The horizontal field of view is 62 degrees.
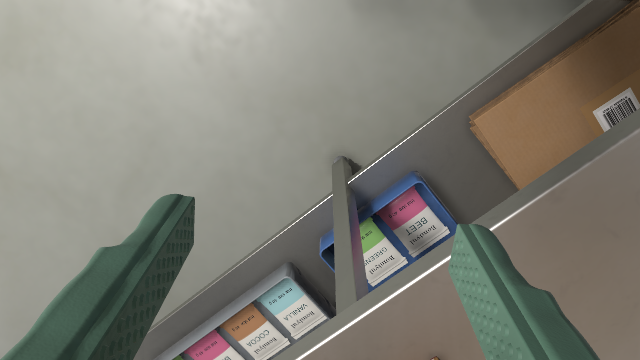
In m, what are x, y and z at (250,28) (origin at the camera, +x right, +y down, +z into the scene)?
(-0.180, -0.392, 1.377)

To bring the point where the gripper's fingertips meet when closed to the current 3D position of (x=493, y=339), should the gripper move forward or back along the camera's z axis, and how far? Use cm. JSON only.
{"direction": "back", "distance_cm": 4.3}

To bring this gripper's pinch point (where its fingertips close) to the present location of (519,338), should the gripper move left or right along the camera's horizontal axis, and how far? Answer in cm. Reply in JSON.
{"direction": "right", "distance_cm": 4.0}

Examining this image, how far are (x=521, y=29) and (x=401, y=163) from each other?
48.8 cm

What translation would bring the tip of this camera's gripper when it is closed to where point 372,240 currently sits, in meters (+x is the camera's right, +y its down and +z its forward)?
(0.128, 0.132, 1.146)

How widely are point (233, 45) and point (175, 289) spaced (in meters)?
0.766

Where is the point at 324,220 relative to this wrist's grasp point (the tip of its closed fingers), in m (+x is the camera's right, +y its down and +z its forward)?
(0.010, 0.083, 1.150)

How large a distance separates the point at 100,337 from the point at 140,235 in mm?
41

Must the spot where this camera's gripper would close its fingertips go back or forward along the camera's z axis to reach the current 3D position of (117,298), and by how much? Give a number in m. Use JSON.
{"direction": "back", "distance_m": 0.059}

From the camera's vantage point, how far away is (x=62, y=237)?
1.586 meters

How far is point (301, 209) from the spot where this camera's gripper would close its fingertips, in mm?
1383

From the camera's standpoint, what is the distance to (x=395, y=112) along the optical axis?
1.447 m

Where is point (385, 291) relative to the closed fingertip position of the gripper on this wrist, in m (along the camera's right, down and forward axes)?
(0.081, 0.123, 0.501)

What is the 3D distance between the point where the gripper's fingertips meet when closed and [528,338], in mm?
73

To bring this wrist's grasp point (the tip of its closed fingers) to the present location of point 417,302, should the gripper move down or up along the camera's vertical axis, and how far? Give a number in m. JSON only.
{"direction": "down", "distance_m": 0.134}

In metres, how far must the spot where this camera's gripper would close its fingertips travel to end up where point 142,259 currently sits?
0.061

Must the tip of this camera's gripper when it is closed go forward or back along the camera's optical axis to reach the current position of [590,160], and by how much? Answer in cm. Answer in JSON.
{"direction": "forward", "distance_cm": 42.6}

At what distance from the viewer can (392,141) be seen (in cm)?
147.5

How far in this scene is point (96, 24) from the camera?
137.8 cm

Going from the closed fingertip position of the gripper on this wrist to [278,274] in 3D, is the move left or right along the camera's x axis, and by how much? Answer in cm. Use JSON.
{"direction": "left", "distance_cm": 10.4}
